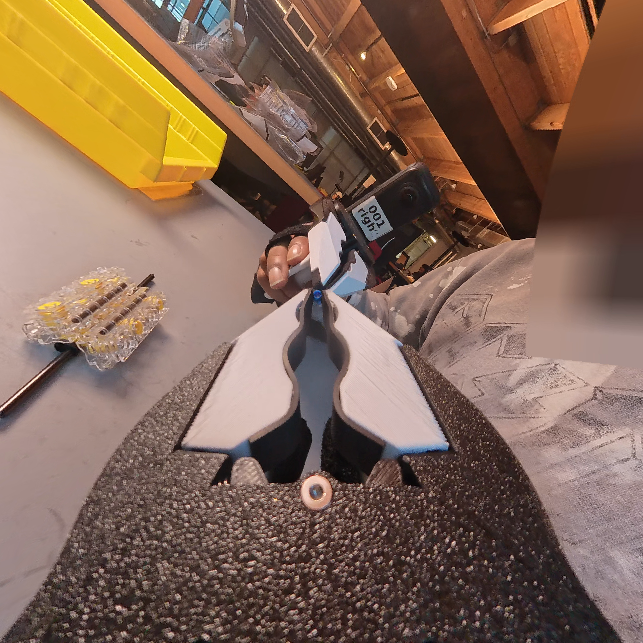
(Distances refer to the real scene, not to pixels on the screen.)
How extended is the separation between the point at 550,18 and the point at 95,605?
4.606 meters

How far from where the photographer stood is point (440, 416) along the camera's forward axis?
7.2 cm

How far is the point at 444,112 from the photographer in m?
3.661

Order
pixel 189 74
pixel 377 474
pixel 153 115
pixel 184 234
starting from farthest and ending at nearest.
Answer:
pixel 189 74 → pixel 184 234 → pixel 153 115 → pixel 377 474

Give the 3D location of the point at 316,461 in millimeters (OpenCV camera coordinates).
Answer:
(-4, 120, 231)

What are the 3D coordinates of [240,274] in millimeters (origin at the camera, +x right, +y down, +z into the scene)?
(-114, -67, 380)

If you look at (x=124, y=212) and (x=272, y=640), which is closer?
(x=272, y=640)

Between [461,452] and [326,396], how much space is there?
0.257 meters

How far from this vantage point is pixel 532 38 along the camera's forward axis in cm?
291.7

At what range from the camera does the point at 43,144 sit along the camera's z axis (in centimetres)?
26.7

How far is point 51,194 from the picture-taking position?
8.97 inches

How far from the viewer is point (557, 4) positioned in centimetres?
253.1

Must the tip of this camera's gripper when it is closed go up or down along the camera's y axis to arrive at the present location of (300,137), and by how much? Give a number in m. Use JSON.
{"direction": "up", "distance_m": 0.430}

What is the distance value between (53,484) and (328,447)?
0.589 ft

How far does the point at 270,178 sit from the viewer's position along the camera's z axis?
0.639m

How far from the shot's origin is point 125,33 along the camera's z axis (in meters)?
0.470

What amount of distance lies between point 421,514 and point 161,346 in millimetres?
204

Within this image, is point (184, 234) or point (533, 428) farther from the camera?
point (184, 234)

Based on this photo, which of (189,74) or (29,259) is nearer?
(29,259)

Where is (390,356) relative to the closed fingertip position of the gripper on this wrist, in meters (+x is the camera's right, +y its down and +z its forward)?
(0.023, 0.026, -0.061)

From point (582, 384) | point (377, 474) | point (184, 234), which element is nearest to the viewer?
point (377, 474)

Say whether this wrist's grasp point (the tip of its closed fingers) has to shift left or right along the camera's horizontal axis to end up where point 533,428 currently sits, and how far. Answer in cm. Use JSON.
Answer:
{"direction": "right", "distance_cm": 17.1}

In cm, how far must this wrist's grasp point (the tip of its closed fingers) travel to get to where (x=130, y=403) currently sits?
12.8

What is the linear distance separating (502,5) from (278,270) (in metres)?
4.742

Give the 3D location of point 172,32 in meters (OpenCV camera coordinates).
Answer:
(-0.340, -0.659, 0.615)

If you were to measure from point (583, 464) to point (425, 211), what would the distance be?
0.753 ft

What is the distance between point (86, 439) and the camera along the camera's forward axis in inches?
5.17
